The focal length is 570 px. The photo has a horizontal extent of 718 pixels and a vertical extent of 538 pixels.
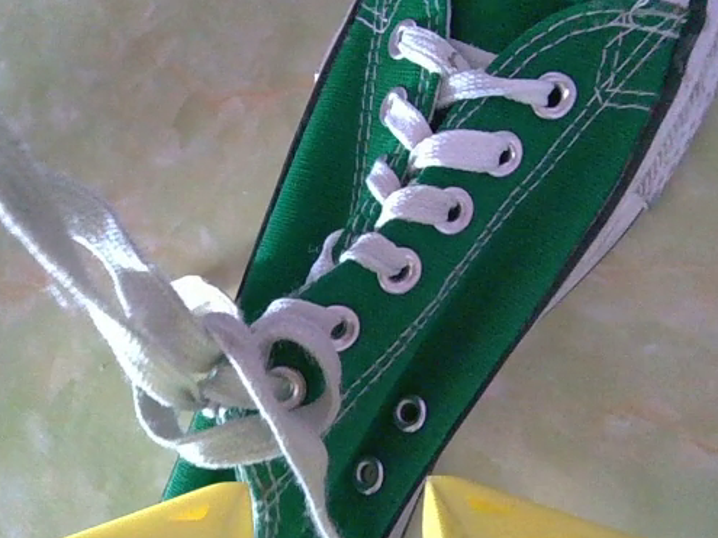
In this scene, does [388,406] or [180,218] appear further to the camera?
[180,218]

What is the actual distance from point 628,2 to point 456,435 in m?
0.11

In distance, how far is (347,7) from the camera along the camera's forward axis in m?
0.19

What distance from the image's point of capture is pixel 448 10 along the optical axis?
5.19 inches

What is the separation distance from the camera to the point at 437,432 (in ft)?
0.42

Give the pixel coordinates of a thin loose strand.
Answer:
(321, 509)

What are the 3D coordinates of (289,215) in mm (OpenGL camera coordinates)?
(-18, 14, -147)

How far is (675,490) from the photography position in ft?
0.45

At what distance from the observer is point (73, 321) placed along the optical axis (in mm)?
207

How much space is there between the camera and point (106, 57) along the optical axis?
21.9 centimetres

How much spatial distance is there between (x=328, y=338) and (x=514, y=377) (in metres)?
0.07

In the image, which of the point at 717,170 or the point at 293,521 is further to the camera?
the point at 717,170

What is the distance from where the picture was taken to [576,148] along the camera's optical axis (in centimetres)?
12.5

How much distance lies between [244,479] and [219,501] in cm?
3.4

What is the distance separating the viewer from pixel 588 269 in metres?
0.14

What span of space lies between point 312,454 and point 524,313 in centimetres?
5.7

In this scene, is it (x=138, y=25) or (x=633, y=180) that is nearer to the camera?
(x=633, y=180)

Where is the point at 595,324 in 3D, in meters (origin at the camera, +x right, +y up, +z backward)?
(0.061, -0.014, -0.149)
